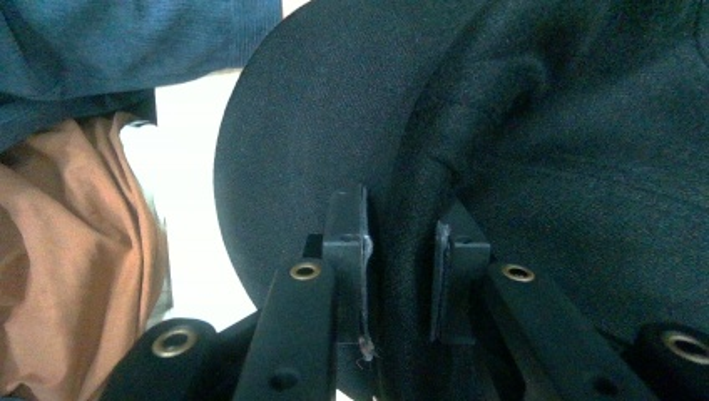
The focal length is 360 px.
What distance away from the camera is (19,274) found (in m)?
0.319

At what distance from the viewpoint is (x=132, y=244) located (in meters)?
0.369

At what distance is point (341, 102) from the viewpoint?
0.137m

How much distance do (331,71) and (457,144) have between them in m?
0.071

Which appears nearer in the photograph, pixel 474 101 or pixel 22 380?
pixel 474 101

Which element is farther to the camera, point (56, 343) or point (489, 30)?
point (56, 343)

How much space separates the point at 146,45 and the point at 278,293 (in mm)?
328

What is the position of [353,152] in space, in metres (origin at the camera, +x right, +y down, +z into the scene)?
(0.000, -0.018, 0.137)

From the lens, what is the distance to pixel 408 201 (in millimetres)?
88

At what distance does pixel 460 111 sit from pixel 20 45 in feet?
1.183

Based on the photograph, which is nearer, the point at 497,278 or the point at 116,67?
the point at 497,278

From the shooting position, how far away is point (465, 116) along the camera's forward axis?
0.287 feet

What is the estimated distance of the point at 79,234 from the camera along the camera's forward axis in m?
0.336

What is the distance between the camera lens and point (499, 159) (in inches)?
5.67

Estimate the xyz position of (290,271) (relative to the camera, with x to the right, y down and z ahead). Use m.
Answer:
(-0.013, 0.014, 0.074)

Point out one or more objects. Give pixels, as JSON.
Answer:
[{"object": "cap", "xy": [535, 151]}]

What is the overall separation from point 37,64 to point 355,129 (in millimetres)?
321

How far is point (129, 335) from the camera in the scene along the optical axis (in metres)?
0.367
